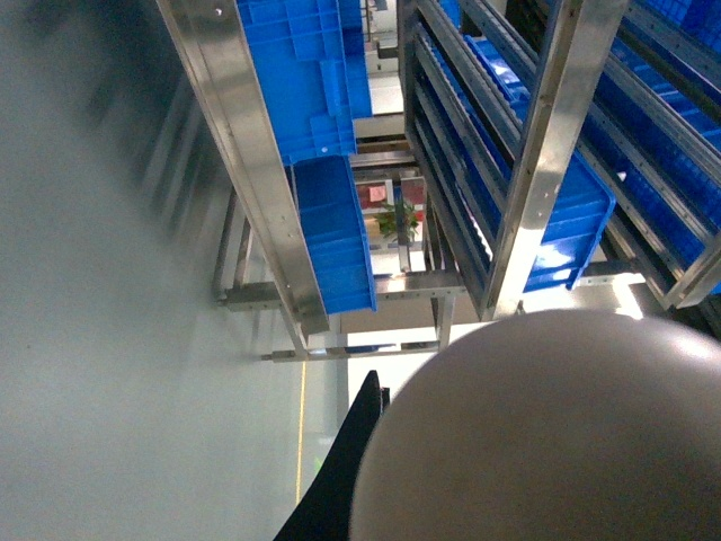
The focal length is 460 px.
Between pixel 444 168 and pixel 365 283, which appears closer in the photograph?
pixel 365 283

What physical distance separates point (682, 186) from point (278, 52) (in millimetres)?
1267

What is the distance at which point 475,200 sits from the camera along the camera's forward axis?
1340 mm

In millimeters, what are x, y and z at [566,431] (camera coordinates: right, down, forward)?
(29, 23, 68)

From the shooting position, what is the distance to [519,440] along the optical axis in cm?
6.8

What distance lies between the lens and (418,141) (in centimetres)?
184.4

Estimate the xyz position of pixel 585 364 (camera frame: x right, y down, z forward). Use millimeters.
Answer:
(35, 14, 74)

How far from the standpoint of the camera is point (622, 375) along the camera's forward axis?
7.1cm

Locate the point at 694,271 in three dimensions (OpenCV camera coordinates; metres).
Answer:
(0.939, -0.027, 1.300)

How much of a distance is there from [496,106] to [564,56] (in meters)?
0.39

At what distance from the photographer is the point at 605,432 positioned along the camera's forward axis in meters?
0.07

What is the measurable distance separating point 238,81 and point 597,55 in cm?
55.5

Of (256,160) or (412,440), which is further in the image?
(256,160)

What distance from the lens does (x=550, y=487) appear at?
63 mm

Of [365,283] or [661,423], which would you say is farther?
[365,283]

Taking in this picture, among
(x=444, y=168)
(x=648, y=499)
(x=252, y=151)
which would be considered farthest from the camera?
(x=444, y=168)

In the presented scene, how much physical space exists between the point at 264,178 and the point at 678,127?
1.20 meters

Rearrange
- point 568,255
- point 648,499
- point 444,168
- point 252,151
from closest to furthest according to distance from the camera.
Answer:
point 648,499 < point 252,151 < point 568,255 < point 444,168

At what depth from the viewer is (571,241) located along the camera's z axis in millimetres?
1178

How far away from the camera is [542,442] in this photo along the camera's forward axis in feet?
0.22

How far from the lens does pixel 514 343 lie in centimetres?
8.0

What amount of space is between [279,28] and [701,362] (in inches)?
29.77

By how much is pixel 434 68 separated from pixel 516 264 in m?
0.74
